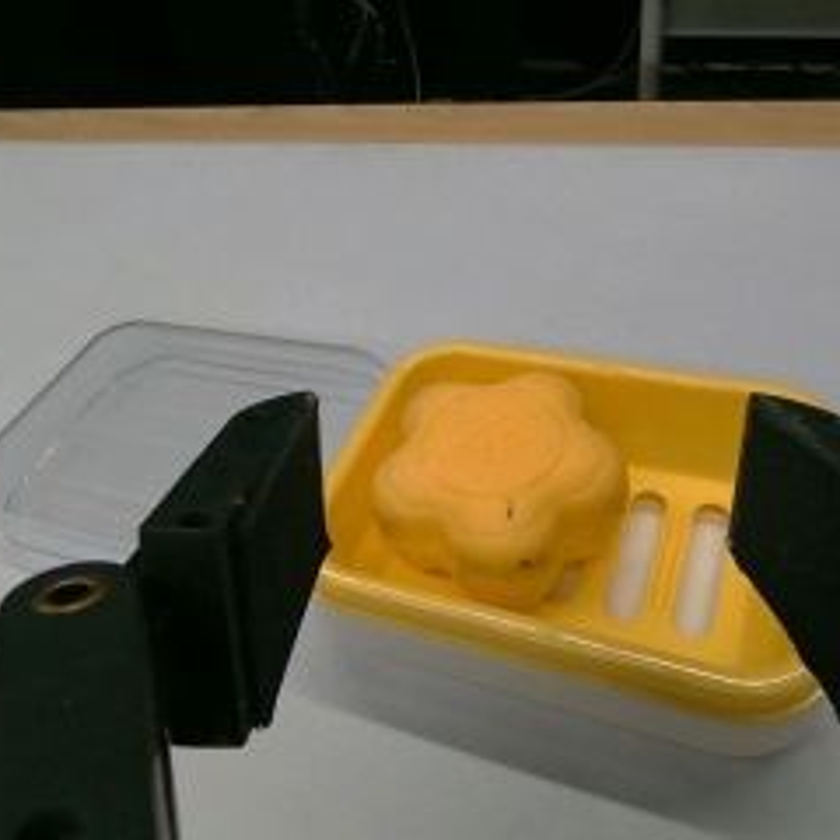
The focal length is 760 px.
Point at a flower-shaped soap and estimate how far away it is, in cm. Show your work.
Pixel: (502, 481)
Opposite edges: (404, 427), (612, 537)
Span in pixels = √((612 − 404)² + (537 − 427)²) = 235 px
Real span ≈ 6.0 cm
Distance = focal length × real span ÷ span in pixels = 760 × 6.0 ÷ 235 = 19.4 cm
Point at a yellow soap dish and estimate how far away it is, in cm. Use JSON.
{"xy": [600, 659], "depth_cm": 15.8}
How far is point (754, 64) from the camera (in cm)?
156.5
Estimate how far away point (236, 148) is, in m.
0.44
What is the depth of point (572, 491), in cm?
18.1
